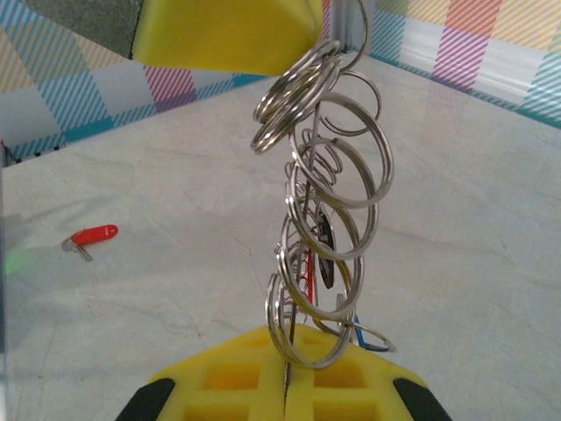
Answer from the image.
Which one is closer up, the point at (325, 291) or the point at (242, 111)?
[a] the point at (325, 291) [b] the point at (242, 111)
[a]
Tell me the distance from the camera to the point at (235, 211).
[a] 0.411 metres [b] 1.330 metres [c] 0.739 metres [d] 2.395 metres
[a]
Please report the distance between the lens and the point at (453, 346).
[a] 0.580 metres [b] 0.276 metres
[b]
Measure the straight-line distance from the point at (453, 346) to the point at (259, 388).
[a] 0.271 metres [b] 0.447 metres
[a]
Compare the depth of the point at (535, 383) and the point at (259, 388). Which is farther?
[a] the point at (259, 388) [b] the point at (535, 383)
[b]
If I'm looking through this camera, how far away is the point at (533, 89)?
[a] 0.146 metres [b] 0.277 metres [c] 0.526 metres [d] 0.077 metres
[c]
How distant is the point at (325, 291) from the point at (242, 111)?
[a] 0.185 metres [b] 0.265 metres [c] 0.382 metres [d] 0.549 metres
[c]
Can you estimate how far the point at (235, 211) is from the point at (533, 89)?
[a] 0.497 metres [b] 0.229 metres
[a]
